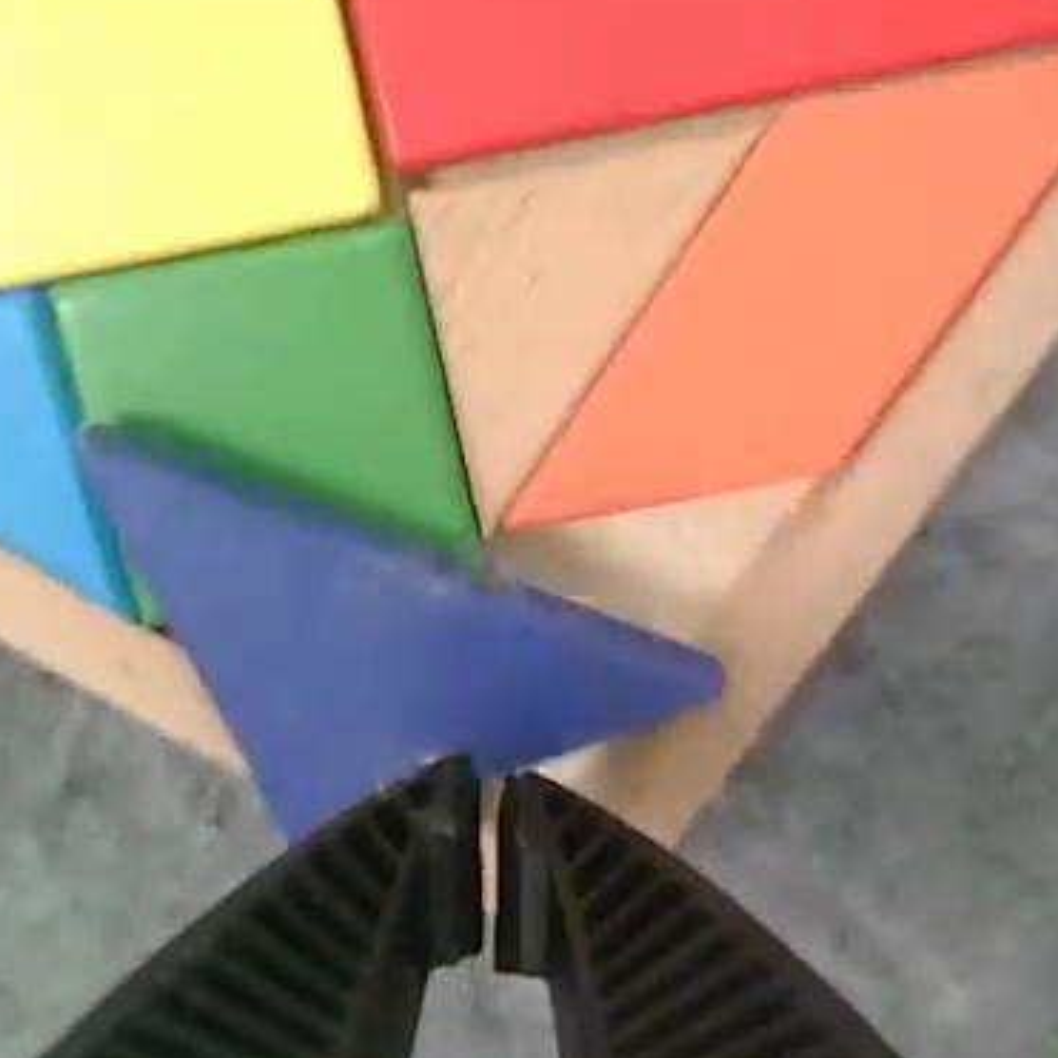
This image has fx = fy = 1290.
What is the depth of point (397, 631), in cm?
13.5
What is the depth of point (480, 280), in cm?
13.0
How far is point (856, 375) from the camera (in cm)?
13.4
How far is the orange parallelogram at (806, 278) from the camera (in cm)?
13.4
